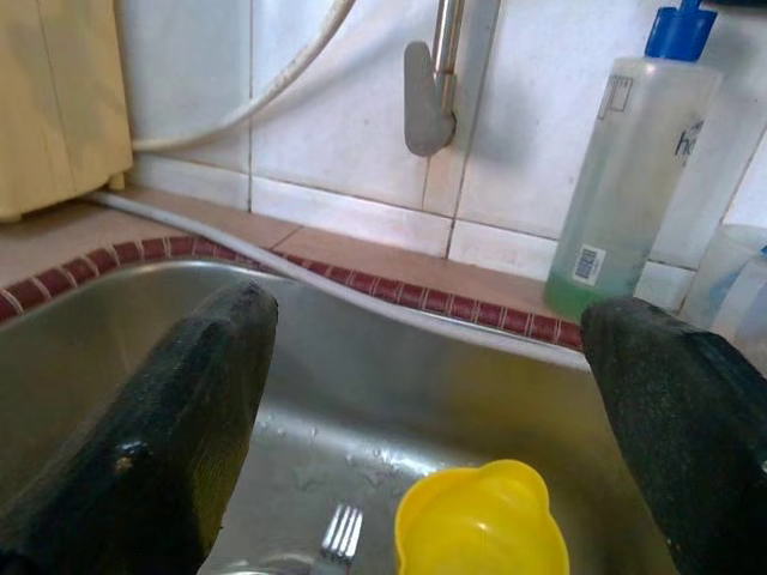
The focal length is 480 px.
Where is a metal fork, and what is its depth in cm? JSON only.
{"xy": [342, 536], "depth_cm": 34.0}
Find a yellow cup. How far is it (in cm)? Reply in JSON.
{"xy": [467, 521], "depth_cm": 32.1}
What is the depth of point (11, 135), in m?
0.317
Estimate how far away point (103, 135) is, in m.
0.398
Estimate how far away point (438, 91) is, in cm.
31.0
